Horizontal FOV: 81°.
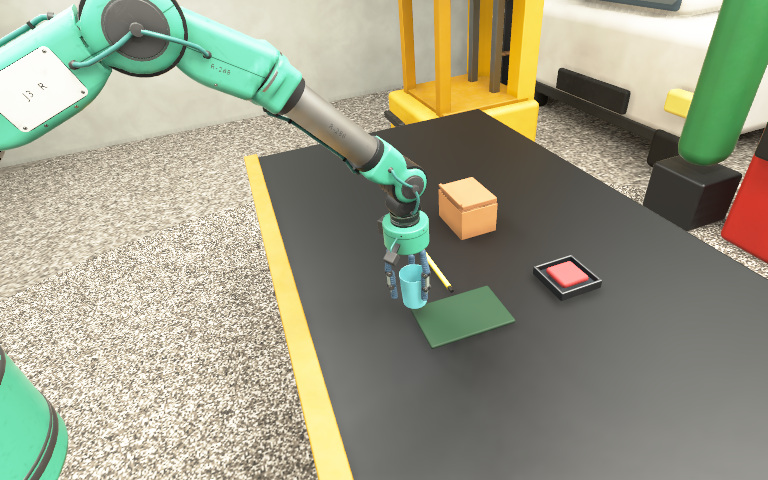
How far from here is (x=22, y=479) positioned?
0.68 m

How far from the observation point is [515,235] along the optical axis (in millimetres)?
1361

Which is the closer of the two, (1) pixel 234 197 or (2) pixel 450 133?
(2) pixel 450 133

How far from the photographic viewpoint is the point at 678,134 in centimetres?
303.0

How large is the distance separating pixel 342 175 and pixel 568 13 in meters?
3.02

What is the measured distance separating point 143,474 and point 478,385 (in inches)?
59.51

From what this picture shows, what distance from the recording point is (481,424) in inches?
34.31

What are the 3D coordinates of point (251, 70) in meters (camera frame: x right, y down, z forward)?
(-0.187, -0.239, 0.631)

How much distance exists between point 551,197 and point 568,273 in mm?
439

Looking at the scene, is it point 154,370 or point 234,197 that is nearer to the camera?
point 154,370

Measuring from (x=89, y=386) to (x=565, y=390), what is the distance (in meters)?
2.17

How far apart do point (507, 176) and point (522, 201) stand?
0.601 feet

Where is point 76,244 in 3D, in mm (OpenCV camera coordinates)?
(-2171, 32, 3157)

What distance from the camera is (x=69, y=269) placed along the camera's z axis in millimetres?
2915

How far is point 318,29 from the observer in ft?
15.65

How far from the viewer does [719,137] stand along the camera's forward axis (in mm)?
2392

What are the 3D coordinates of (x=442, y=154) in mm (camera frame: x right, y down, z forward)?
(244, -356, 1863)

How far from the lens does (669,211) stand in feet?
8.93

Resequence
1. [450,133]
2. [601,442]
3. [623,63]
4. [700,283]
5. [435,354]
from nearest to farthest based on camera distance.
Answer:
[601,442]
[435,354]
[700,283]
[450,133]
[623,63]

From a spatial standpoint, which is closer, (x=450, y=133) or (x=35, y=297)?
(x=450, y=133)

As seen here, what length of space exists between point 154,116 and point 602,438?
16.566 feet

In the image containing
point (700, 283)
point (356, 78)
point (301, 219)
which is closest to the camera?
point (700, 283)

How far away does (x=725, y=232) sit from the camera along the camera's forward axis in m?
2.52
